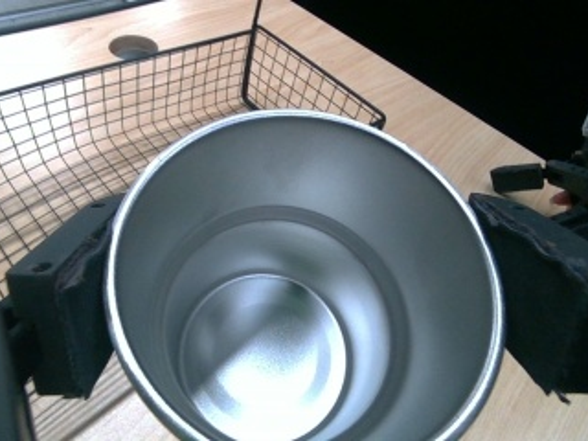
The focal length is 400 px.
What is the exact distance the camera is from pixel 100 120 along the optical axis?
1.101ft

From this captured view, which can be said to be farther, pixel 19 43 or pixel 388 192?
pixel 19 43

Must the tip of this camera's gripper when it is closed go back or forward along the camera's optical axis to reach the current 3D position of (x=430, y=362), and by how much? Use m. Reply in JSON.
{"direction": "back", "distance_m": 0.021}

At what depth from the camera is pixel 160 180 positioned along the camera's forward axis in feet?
0.267

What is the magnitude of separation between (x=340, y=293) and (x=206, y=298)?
41 millimetres

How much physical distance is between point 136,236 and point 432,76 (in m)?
0.793

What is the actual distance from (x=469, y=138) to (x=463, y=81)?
36.5cm

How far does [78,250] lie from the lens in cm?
7.1

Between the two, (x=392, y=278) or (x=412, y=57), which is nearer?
(x=392, y=278)

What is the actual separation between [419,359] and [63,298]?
74 millimetres

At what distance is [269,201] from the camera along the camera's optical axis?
109 millimetres

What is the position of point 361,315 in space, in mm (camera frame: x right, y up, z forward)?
(19, -28, 117)

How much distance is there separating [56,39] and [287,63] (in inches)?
9.62

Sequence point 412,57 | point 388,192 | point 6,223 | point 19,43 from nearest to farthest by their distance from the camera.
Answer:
point 388,192 → point 6,223 → point 19,43 → point 412,57

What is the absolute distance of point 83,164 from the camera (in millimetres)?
304

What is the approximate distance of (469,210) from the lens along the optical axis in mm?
86

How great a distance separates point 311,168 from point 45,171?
0.892 ft

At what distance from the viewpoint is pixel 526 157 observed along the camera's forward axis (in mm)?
433

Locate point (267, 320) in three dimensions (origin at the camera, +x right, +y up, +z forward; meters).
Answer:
(-0.008, -0.032, 0.125)

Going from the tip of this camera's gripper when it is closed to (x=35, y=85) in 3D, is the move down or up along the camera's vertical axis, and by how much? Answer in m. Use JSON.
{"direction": "up", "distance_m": 0.078}

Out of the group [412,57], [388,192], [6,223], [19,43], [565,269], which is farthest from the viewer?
[412,57]

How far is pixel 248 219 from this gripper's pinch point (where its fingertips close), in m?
0.015

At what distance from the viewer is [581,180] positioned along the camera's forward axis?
0.315 m

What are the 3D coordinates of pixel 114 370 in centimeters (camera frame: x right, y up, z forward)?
(-10.3, -8.6, 22.3)

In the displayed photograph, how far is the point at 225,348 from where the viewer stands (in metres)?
0.117

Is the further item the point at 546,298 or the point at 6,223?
the point at 6,223

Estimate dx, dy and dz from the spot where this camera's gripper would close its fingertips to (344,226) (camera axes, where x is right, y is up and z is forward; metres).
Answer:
(0.014, -0.006, 0.005)
